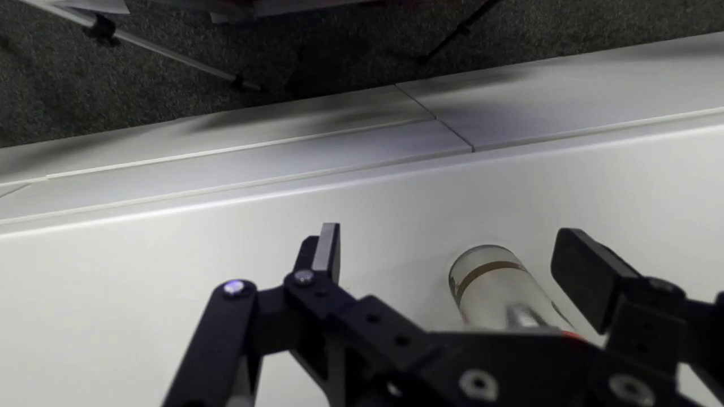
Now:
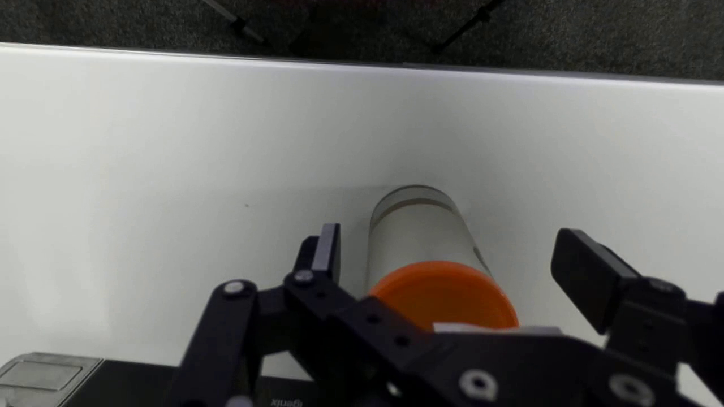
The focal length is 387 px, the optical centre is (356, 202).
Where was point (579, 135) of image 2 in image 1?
[598, 186]
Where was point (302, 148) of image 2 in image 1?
[384, 240]
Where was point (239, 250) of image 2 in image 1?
hidden
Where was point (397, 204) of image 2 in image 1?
[473, 271]
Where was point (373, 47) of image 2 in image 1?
[363, 72]
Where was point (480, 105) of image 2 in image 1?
[518, 181]
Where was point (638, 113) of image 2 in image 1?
[640, 162]
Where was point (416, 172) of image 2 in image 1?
[476, 238]
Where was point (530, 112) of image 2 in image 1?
[557, 177]
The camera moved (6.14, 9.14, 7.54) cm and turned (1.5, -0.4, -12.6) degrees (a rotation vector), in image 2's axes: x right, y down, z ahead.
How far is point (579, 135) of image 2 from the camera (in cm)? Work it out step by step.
Match in image 1: (598, 186)
Lens distortion: small
With the camera's turn undone = (598, 186) rotated by (-1.5, 0.4, 12.6) degrees = (599, 250)
Shift in y = 250 - 135 = 115 px
Pixels from centre = 250 - 202 = 48 px
Depth = (focal length × move down - pixels from centre × move ahead) / shift = (387 × 9.14 - 48 × 7.54) / 115 = (3537.18 - 361.92) / 115 = 3175.26 / 115 = 27.6 cm
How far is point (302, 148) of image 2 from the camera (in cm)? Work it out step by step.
Match in image 1: (384, 240)
Lens distortion: small
With the camera's turn undone = (384, 240) rotated by (-1.5, 0.4, 12.6) degrees = (377, 256)
Shift in y = 256 - 148 = 108 px
Pixels from centre = 256 - 202 = 54 px
Depth = (focal length × move down - pixels from centre × move ahead) / shift = (387 × 9.14 - 54 × 7.54) / 108 = (3537.18 - 407.16) / 108 = 3130.02 / 108 = 29.0 cm
